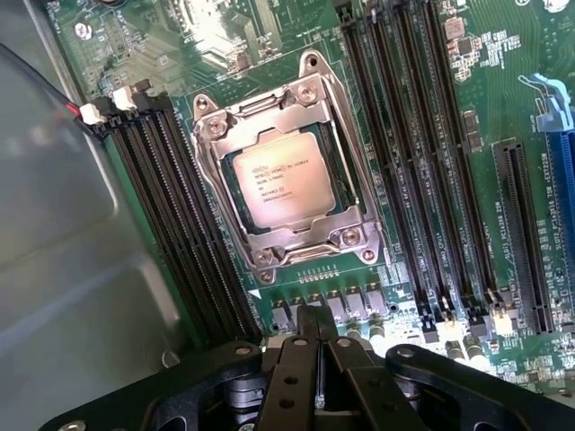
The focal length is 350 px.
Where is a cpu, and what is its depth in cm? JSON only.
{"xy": [281, 180], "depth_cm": 16.8}
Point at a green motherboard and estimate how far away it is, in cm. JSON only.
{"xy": [503, 100], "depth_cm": 14.5}
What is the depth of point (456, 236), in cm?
16.3
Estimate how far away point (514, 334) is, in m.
0.174
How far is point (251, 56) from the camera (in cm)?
16.1
